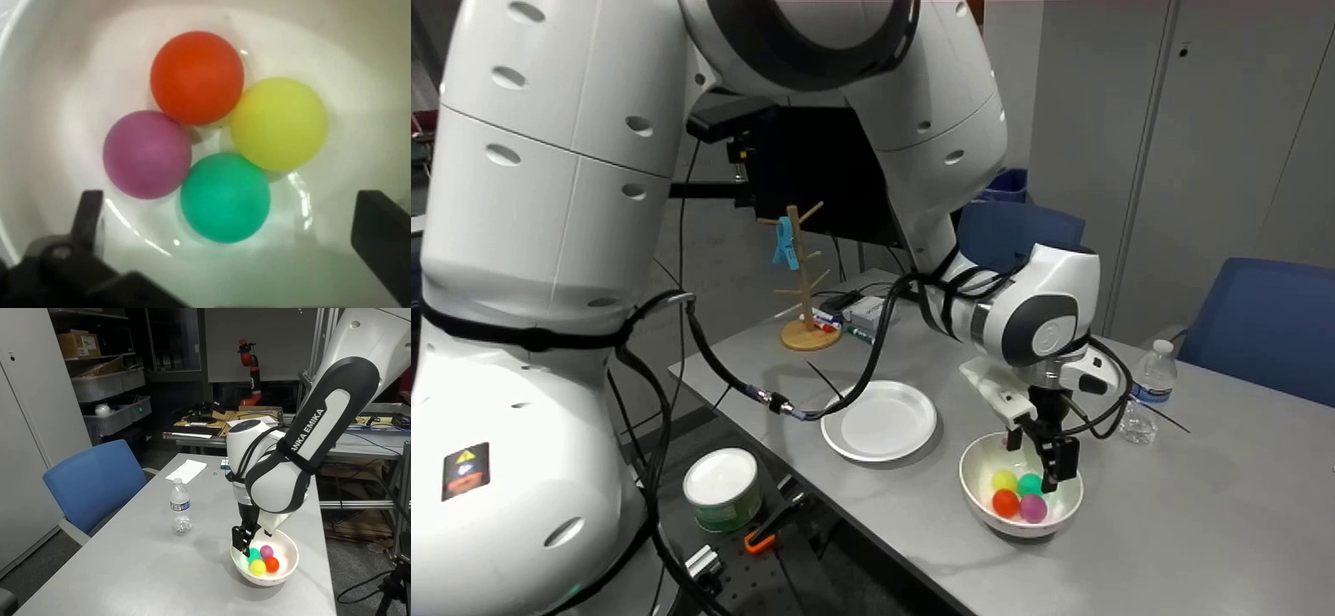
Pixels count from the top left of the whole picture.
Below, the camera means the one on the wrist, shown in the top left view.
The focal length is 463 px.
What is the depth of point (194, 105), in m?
0.186
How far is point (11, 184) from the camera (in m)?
0.188
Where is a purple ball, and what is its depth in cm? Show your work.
Pixel: (147, 154)
Opposite edges: (106, 135), (185, 174)
Apparent size = sqrt((185 - 106)^2 + (174 - 135)^2) = 88 px
Actual size: about 3.8 cm
Distance from the camera = focal length * actual size / apparent size = 463 * 3.8 / 88 = 20.0 cm
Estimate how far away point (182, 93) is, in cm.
18.5
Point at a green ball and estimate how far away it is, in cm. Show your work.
Pixel: (225, 197)
Opposite edges: (185, 178), (266, 219)
Apparent size = sqrt((266 - 185)^2 + (219 - 178)^2) = 91 px
Actual size: about 3.7 cm
Distance from the camera = focal length * actual size / apparent size = 463 * 3.7 / 91 = 18.8 cm
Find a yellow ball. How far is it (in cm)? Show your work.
Pixel: (279, 124)
Opposite edges: (255, 164), (304, 83)
Apparent size = sqrt((304 - 255)^2 + (164 - 83)^2) = 95 px
Actual size: about 3.8 cm
Distance from the camera = focal length * actual size / apparent size = 463 * 3.8 / 95 = 18.5 cm
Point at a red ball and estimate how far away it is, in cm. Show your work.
Pixel: (197, 77)
Opposite edges: (197, 30), (197, 125)
Apparent size = 125 - 30 = 95 px
Actual size: about 3.9 cm
Distance from the camera = focal length * actual size / apparent size = 463 * 3.9 / 95 = 19.0 cm
